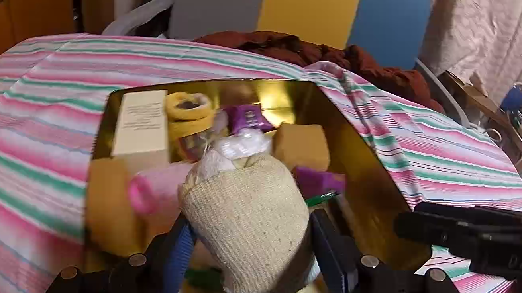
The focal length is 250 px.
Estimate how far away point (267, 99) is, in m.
0.332
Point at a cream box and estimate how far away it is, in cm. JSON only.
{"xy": [140, 124], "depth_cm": 21.7}
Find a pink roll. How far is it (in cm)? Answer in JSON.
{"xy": [150, 187], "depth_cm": 16.6}
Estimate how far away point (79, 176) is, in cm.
21.9
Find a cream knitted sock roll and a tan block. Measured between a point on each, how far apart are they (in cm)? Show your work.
Cream knitted sock roll: at (246, 208), depth: about 9.7 cm
Tan block: at (300, 143), depth: about 25.9 cm
Gap in the image plane: about 6.0 cm
Depth gap = 25.9 - 9.7 = 16.2 cm
Straight-line distance = sqrt(gap in the image plane^2 + depth gap^2) = sqrt(6.0^2 + 16.2^2) = 17.3 cm
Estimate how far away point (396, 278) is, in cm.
6.2
